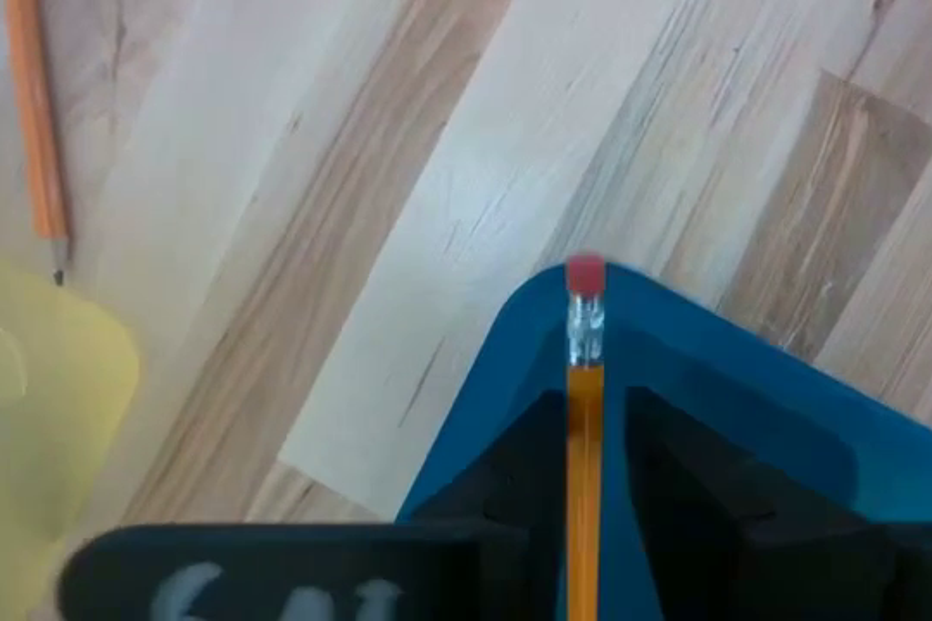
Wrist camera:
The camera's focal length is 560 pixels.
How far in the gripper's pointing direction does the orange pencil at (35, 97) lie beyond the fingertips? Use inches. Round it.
In the gripper's forward direction, the gap from the tips to the orange pencil at (35, 97) measures 3 inches.

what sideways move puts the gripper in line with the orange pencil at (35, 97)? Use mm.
The horizontal offset in the image from the tool tip to the orange pencil at (35, 97) is 164 millimeters left.

